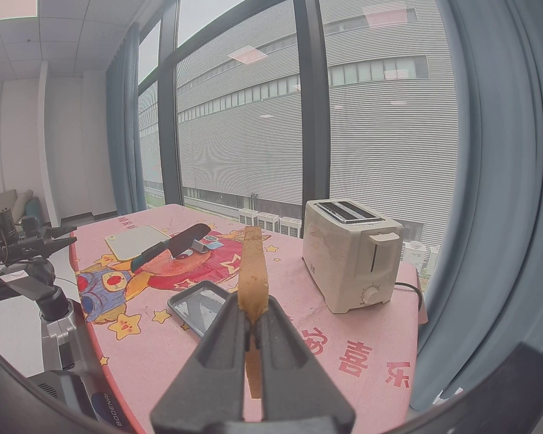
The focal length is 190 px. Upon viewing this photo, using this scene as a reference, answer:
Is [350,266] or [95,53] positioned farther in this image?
[95,53]

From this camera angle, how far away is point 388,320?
12.37 inches

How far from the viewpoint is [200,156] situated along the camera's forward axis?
156.1 cm

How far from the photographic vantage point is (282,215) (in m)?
1.217

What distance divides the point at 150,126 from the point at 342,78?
2166 mm

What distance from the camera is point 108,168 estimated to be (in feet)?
9.502

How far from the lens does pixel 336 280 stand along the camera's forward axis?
0.338 meters

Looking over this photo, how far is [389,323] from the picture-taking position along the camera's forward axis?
12.08 inches

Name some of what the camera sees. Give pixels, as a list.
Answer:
- bread [253,281]

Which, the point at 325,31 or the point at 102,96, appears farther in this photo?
the point at 102,96

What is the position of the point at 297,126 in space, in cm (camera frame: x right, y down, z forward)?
(14.9, -48.0, 98.5)

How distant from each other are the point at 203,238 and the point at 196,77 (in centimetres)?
146.8

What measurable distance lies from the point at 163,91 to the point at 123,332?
1986 mm

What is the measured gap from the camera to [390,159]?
745 mm

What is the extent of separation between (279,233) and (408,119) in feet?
2.282

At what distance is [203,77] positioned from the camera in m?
1.275

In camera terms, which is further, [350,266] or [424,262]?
[424,262]

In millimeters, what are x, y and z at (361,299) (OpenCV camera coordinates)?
(161, 150, 330)
